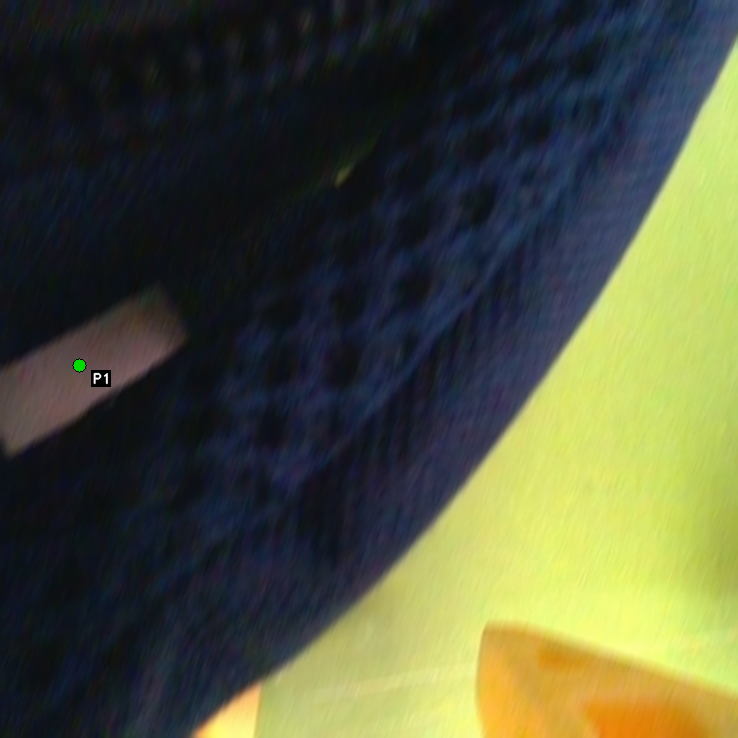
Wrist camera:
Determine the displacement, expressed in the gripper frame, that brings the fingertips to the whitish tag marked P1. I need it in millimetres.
Should be 32 millimeters left, 42 millimeters up and 6 millimeters forward.

